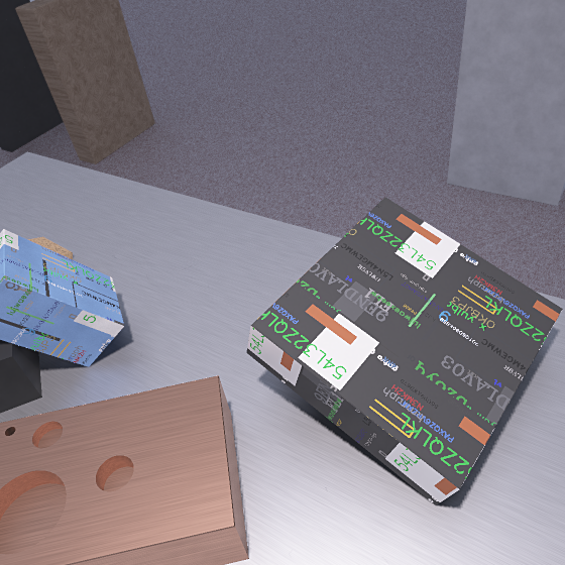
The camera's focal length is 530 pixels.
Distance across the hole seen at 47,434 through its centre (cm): 1.9 cm
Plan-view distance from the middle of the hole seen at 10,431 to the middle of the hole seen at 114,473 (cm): 8.3 cm
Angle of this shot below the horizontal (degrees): 43 deg
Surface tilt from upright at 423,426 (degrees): 72 deg
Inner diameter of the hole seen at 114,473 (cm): 2.2 cm
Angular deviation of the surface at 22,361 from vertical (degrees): 0 deg
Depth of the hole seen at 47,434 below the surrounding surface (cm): 0.9 cm
